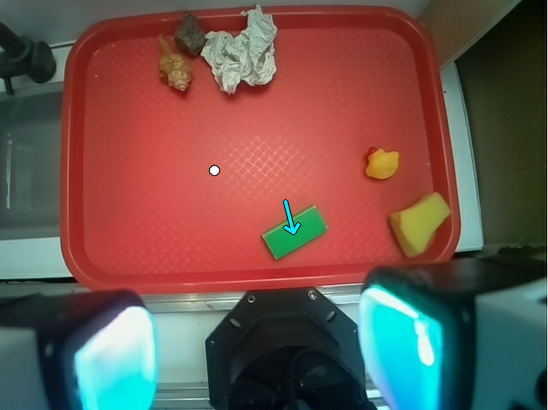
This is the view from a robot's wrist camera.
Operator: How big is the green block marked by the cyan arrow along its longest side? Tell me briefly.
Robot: 2.5 inches end to end.
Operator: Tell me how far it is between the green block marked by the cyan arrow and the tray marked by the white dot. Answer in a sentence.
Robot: My estimate is 4.1 inches.
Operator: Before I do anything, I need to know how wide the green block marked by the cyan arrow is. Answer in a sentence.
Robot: It's about 1.2 inches across.
